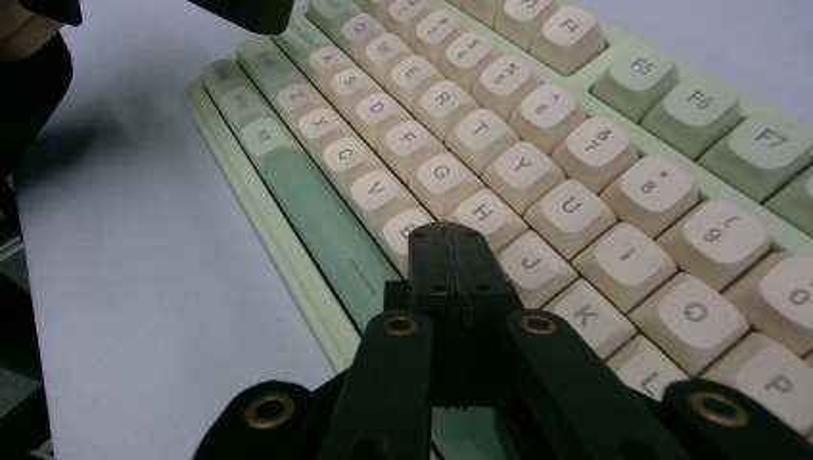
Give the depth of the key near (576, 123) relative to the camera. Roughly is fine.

Somewhere near 0.12 meters.

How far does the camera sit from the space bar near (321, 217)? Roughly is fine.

Looks like 0.13 meters.

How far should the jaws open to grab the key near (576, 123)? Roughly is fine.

Maybe 0.02 meters.

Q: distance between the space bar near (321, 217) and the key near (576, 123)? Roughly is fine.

Looks like 0.08 meters.

